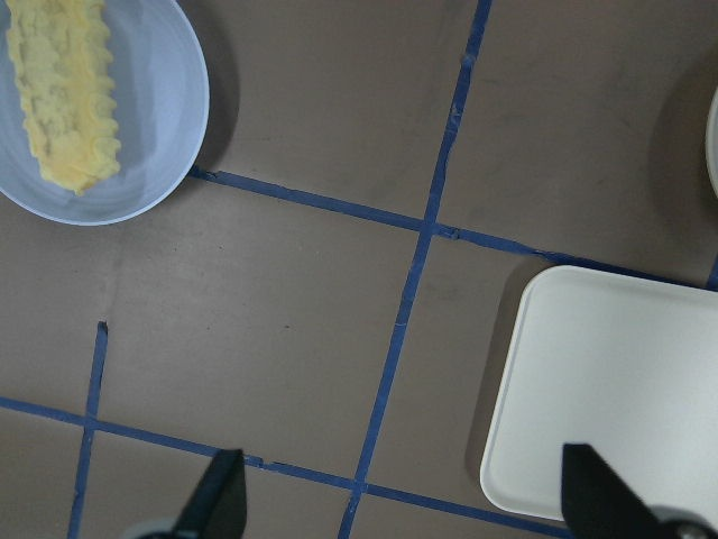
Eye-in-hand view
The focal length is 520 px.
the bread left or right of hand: Left
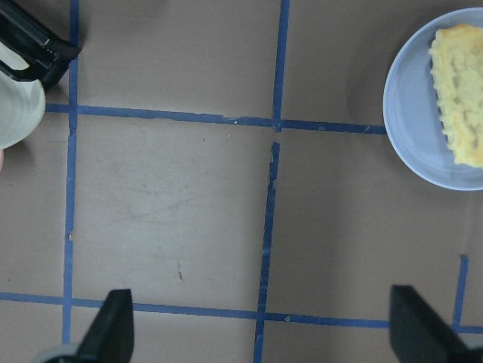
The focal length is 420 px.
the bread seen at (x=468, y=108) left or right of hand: Right
